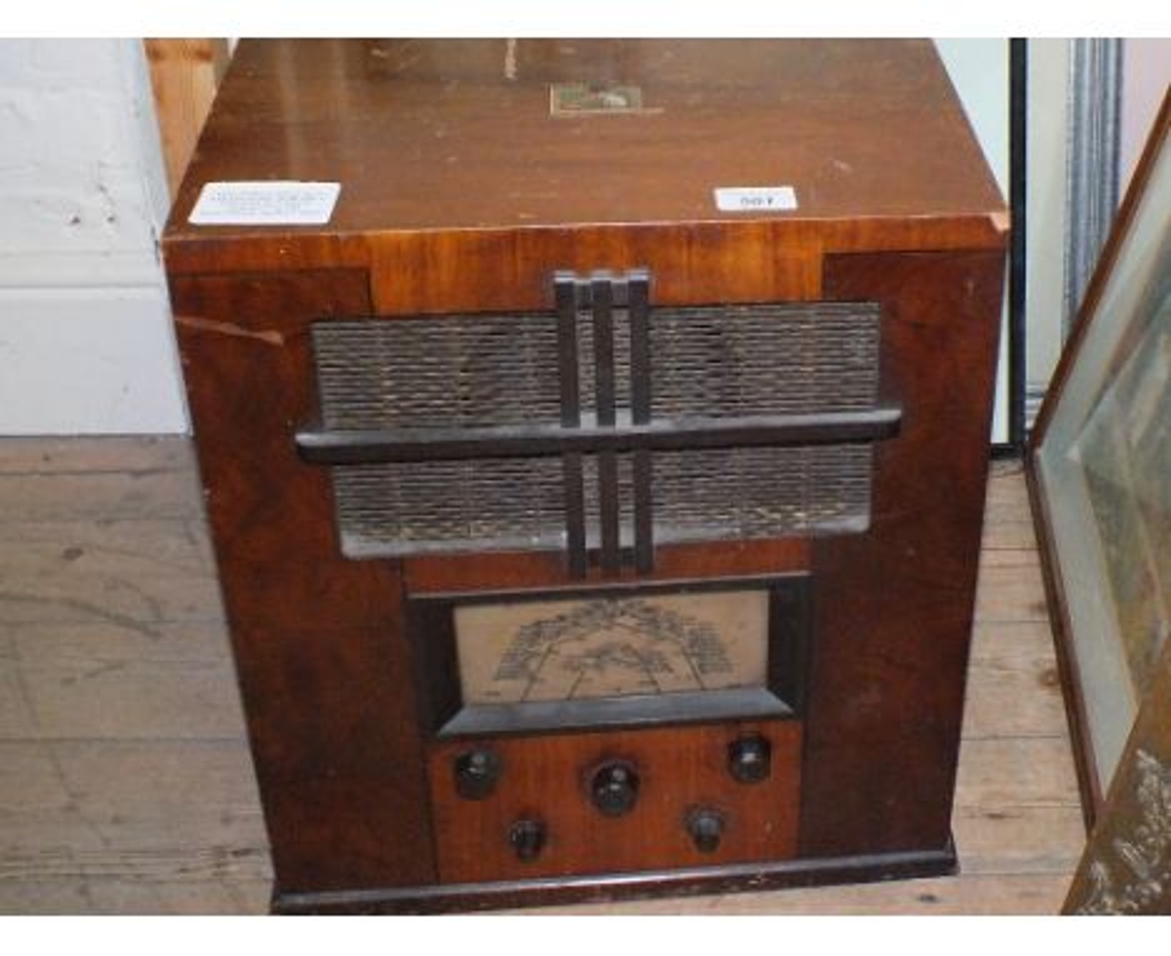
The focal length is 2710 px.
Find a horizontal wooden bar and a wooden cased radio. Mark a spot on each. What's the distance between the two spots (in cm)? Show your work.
Horizontal wooden bar: at (591, 439), depth ~ 143.2 cm
Wooden cased radio: at (591, 461), depth ~ 145.8 cm
Offset across the image ~ 1.2 cm
Depth offset = 145.8 - 143.2 = 2.6 cm
Straight-line distance = sqrt(offset across the image**2 + depth offset**2) = sqrt(1.2**2 + 2.6**2) = 2.9 cm
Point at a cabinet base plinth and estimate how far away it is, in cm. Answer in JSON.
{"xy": [624, 887], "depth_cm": 170.3}
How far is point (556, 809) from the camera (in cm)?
165.0
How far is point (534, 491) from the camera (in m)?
1.47
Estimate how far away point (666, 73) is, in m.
1.55
